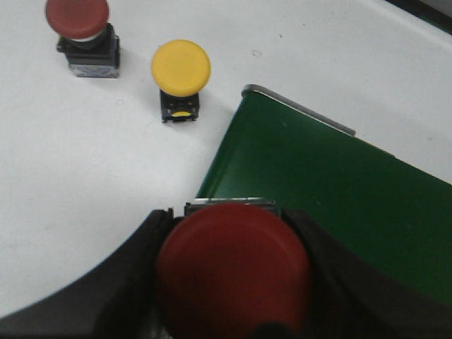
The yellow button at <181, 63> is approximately 3.7 cm in width.
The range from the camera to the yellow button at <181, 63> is 22.4 cm.
